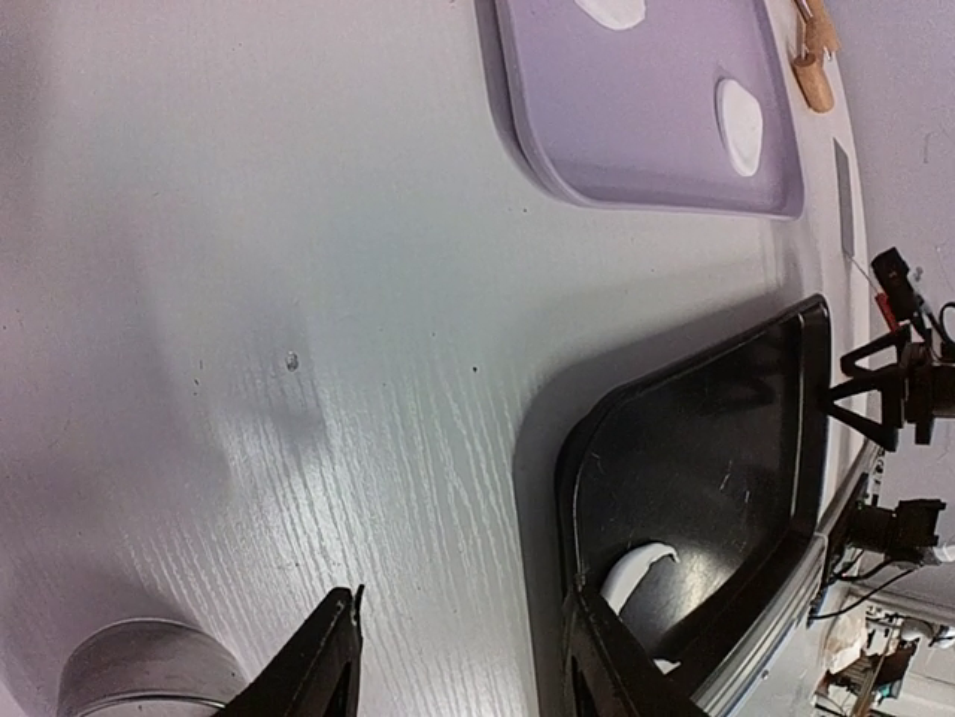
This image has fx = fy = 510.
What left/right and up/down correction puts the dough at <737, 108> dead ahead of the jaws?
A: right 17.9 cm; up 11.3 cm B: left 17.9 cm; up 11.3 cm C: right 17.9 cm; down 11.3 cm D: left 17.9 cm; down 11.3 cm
A

